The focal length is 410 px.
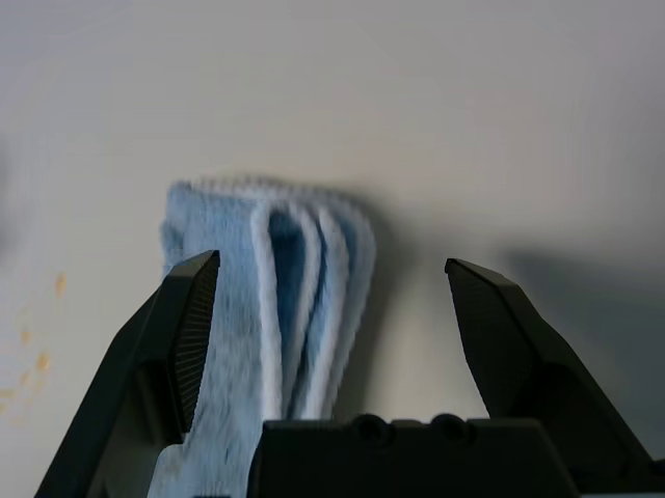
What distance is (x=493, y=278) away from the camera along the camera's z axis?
111 millimetres

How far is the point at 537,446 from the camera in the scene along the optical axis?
0.062m

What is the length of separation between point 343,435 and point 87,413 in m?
0.043

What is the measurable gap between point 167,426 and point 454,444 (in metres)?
0.061

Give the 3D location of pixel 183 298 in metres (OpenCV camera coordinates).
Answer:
(-0.033, 0.012, 0.095)

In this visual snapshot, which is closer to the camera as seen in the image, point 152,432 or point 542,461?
point 542,461

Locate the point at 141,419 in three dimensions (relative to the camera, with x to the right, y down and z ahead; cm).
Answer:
(-3.6, 3.3, 7.8)

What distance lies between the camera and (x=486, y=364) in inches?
4.24

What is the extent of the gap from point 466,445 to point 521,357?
0.037 metres

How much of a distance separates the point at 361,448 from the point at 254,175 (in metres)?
0.197

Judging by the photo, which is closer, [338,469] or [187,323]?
[338,469]

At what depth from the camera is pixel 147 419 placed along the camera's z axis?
0.269 ft

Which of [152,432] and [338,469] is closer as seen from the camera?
[338,469]

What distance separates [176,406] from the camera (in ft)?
0.281

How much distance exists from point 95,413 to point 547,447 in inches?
2.87

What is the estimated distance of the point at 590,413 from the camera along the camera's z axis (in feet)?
0.252

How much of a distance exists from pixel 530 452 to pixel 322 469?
0.032 meters

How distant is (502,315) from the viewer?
10.0 centimetres

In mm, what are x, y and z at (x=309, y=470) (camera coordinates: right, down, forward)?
(-3, 32, 58)

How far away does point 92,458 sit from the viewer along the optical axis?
2.40 inches

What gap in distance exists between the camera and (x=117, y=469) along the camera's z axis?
67mm
